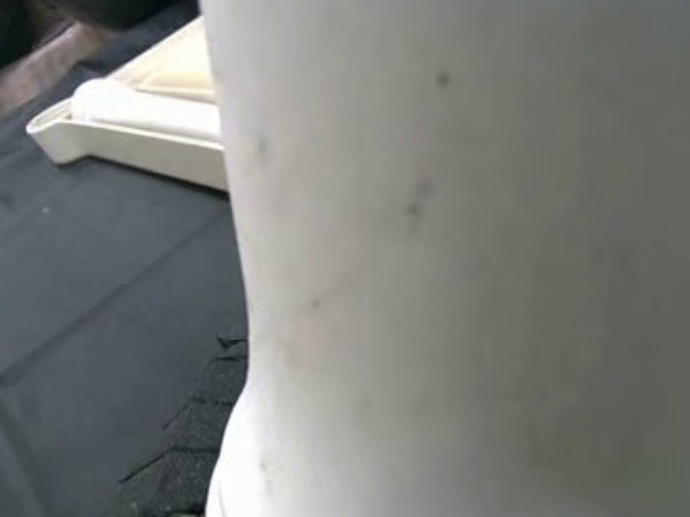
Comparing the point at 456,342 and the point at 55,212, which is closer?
the point at 456,342

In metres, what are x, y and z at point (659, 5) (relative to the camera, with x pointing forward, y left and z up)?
(0.045, -0.022, 0.018)

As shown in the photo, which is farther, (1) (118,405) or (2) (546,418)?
(1) (118,405)

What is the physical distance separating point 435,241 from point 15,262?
485mm

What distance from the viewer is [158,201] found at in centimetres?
46.4

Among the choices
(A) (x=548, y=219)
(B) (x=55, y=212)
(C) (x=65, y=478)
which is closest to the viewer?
(A) (x=548, y=219)

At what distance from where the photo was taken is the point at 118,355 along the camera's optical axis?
0.338 m

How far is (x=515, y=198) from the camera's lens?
0.049 meters

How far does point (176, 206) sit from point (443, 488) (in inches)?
16.19

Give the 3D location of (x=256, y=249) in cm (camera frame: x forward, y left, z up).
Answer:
(6.1, 0.8, 0.1)

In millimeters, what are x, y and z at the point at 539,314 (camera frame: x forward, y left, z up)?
(51, -15, -4)

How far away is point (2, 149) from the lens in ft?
2.332

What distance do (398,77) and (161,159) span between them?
46.3 cm

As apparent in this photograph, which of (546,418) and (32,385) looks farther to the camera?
(32,385)

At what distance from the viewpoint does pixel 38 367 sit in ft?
1.184

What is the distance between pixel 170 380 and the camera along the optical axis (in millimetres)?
305

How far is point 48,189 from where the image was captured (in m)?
0.569

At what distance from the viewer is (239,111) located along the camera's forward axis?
0.189 ft

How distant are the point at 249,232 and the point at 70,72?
0.880 metres

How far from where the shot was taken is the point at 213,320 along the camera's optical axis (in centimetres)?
32.8

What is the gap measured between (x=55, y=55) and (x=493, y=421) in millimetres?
1242

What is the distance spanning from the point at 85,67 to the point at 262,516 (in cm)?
86.6

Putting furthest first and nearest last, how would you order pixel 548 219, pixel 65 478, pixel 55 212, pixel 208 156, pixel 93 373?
pixel 55 212 → pixel 208 156 → pixel 93 373 → pixel 65 478 → pixel 548 219
